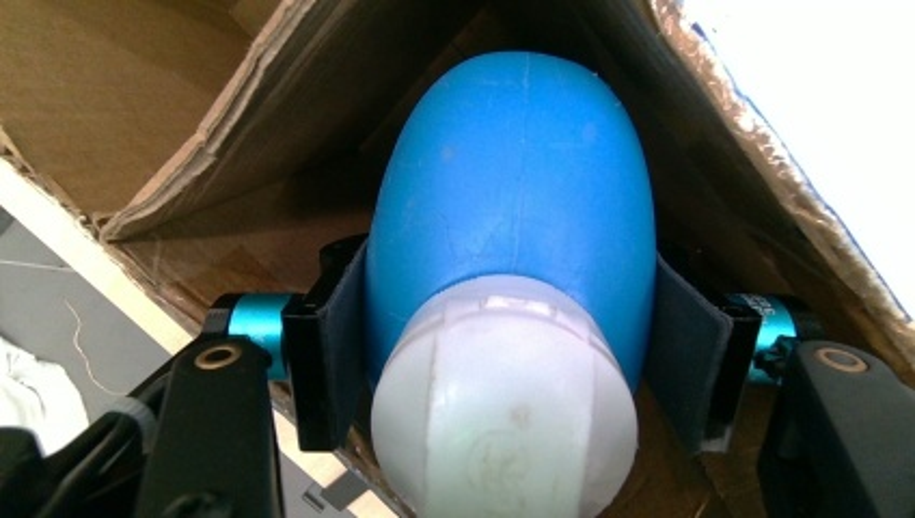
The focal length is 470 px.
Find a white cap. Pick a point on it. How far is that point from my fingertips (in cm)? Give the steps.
Where the fingertips would meet: at (500, 285), depth ~ 11.2 cm
White cap: at (506, 428), depth ~ 5.9 cm
Forward = object depth - fingertip depth = 5.9 - 11.2 = -5.3 cm
Right of the fingertips ~ -0.4 cm
Down from the fingertips ~ 1.5 cm
Total distance = sqrt(forward**2 + right**2 + down**2) = sqrt((-5.3)**2 + (-0.4)**2 + 1.5**2) = 5.5 cm
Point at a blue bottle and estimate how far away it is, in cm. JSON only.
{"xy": [510, 255], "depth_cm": 8.1}
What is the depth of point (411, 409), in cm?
6.2
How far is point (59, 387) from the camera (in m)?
1.164
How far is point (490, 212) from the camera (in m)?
0.083
